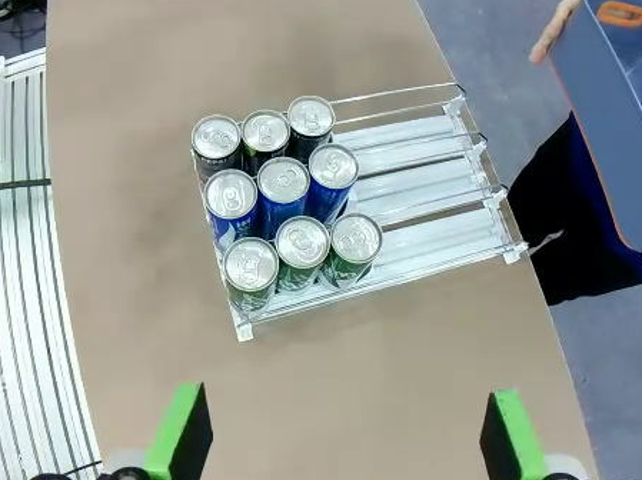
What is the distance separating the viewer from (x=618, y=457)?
145.5 centimetres

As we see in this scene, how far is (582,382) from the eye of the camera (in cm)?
152.2

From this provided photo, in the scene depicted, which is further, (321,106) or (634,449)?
(634,449)

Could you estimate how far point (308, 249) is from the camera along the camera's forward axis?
48.1cm

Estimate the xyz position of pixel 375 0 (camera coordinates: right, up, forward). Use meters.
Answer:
(0.085, 0.388, 0.769)

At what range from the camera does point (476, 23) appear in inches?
75.19

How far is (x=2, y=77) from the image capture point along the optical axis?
2.617ft

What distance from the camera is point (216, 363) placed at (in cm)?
57.2

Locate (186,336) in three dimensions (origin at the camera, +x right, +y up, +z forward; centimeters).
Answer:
(-15.7, -11.1, 57.8)

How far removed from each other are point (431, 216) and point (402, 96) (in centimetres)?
18.7

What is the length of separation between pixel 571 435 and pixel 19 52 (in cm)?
202.5

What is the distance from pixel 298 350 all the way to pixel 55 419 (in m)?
0.39

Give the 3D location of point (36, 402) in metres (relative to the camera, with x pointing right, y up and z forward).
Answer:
(-0.419, -0.233, 0.648)

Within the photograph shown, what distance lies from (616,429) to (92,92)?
5.888ft

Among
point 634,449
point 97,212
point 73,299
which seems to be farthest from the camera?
point 634,449

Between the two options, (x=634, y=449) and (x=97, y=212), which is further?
(x=634, y=449)

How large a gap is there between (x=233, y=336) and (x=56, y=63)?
1.605 ft

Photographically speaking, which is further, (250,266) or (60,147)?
(60,147)

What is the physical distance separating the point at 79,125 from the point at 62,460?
475 mm

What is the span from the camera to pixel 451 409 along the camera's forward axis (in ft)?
1.92

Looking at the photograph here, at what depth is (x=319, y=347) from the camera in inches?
23.26

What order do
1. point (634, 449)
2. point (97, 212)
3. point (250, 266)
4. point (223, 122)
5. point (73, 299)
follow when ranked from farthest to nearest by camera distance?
point (634, 449)
point (97, 212)
point (73, 299)
point (223, 122)
point (250, 266)

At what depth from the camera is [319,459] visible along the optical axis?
21.65 inches
